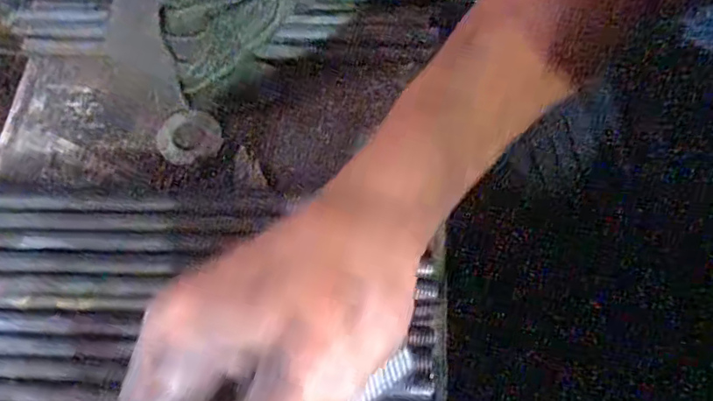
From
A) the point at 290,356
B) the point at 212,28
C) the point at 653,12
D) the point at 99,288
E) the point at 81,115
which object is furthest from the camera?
the point at 81,115

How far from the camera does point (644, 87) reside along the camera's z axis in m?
0.271

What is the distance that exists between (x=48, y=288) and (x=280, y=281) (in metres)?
0.202

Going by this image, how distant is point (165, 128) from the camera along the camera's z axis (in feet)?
1.276

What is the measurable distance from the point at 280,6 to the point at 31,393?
277 millimetres

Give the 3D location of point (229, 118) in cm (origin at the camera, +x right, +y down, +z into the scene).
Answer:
(-8.8, -5.7, 38.3)

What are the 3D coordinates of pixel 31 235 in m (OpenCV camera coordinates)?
(-0.185, 0.020, 0.312)

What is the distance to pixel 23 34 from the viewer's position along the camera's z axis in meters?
0.403

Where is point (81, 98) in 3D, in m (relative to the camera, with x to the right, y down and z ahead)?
(-0.201, -0.075, 0.402)

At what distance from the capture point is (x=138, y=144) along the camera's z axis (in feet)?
1.267

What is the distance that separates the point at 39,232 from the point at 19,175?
0.269 ft

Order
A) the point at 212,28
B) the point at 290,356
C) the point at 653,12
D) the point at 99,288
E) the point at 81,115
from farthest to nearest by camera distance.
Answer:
the point at 81,115
the point at 212,28
the point at 99,288
the point at 653,12
the point at 290,356

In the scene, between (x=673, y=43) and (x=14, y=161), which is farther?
(x=14, y=161)

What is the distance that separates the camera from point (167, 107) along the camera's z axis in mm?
395

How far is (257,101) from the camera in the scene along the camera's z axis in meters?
0.385

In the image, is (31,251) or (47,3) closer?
(31,251)

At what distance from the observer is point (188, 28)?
35.6 cm

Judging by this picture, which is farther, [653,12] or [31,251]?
[31,251]

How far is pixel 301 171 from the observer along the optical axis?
367 mm

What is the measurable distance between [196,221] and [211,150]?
80 millimetres

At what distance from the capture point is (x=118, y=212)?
0.317 metres

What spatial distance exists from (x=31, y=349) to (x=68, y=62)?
8.65 inches

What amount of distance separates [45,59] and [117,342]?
240 millimetres
